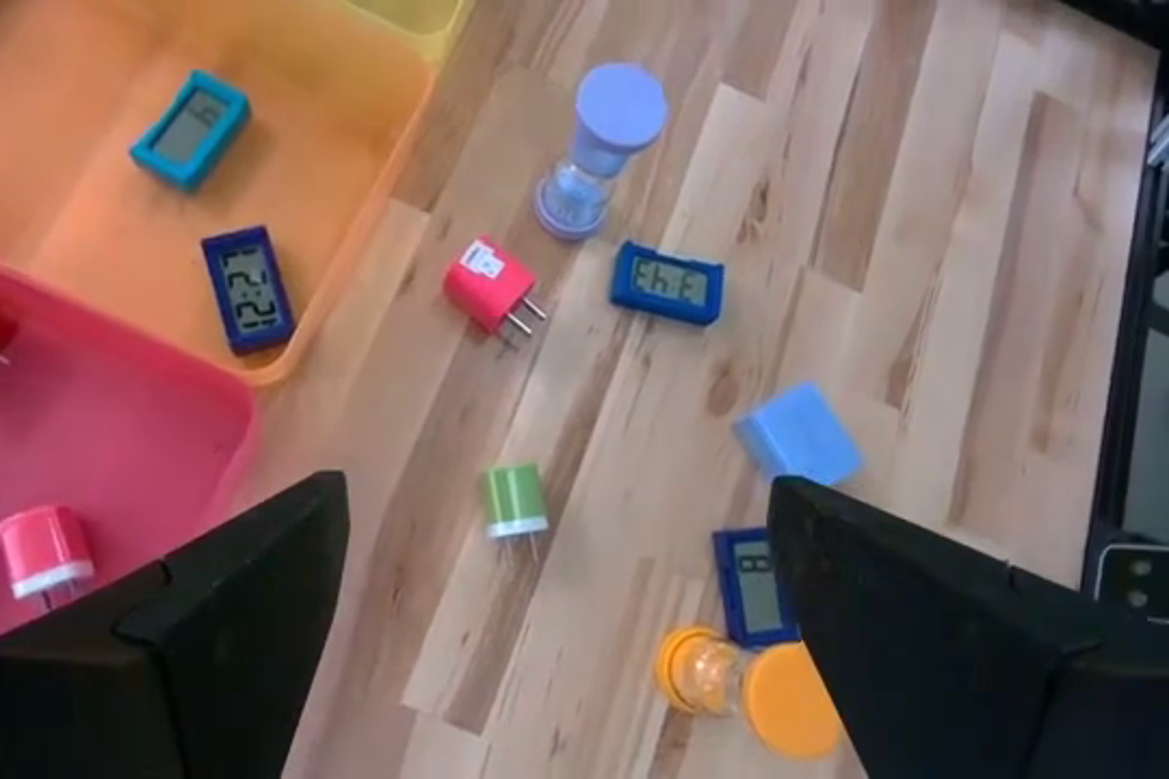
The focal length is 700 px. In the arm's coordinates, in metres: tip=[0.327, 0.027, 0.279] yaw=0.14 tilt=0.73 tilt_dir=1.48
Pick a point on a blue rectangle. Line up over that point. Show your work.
Blue rectangle: pixel (182, 172)
Where the gripper would land: (412, 614)
Gap right in the image: about -0.134 m
Gap up in the image: about 0.220 m
Image right, in the arm's axes = (cos(yaw), sin(yaw)) = (cos(0.14), sin(0.14)) = (0.990, 0.140)
Image up, in the arm's axes = (-sin(yaw), cos(yaw)) = (-0.140, 0.990)
Move = gap right * image right + gap up * image up = -0.134 * (0.990, 0.140) + 0.220 * (-0.140, 0.990) = (-0.163, 0.199) m
Target = tip + move = (0.327, 0.027) + (-0.163, 0.199) = (0.164, 0.226) m
Distance to move = sqrt((-0.163)^2 + 0.199^2) = 0.257 m
Already lined up (within 0.02 m)? 0.257 >= 0.02, so no
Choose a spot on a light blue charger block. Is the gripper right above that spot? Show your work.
Light blue charger block: pixel (799, 444)
Where the gripper would land: (412, 614)
Gap right in the image: about 0.203 m
Gap up in the image: about 0.088 m
Image right, in the arm's axes = (cos(yaw), sin(yaw)) = (cos(0.14), sin(0.14)) = (0.990, 0.140)
Image up, in the arm's axes = (-sin(yaw), cos(yaw)) = (-0.140, 0.990)
Move = gap right * image right + gap up * image up = 0.203 * (0.990, 0.140) + 0.088 * (-0.140, 0.990) = (0.189, 0.116) m
Target = tip + move = (0.327, 0.027) + (0.189, 0.116) = (0.516, 0.143) m
Distance to move = sqrt(0.189^2 + 0.116^2) = 0.222 m
Lined up (within 0.02 m)? 0.222 >= 0.02, so no
